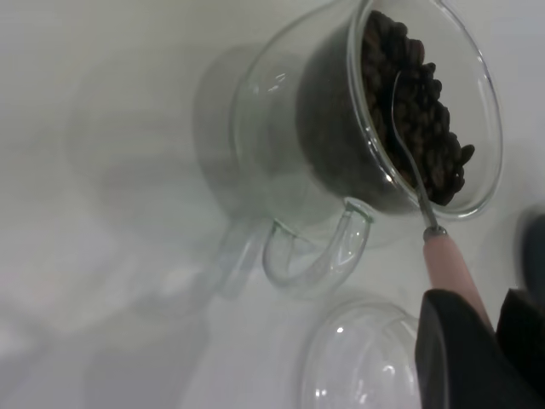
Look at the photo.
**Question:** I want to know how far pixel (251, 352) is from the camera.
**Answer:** approximately 215mm

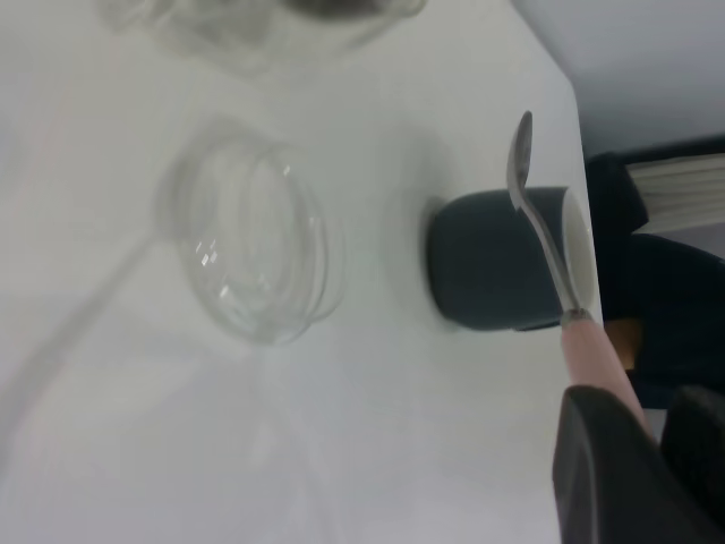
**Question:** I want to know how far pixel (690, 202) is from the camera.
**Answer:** approximately 1467mm

